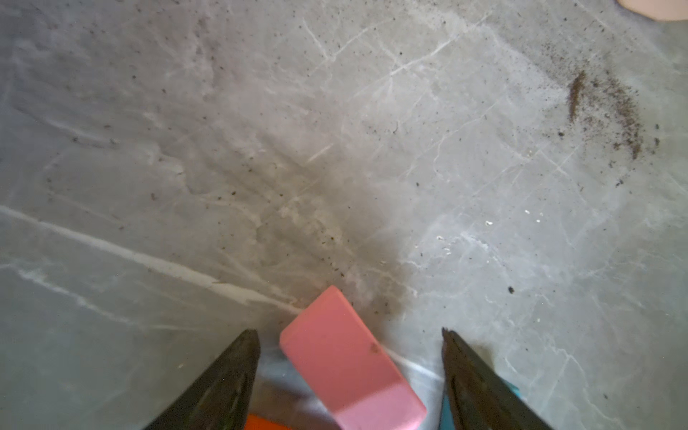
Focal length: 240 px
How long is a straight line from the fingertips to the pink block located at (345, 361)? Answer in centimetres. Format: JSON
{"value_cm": 1.0}
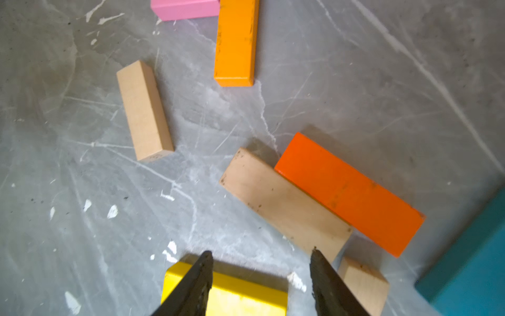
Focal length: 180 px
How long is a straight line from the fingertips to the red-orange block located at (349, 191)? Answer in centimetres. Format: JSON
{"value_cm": 6.8}
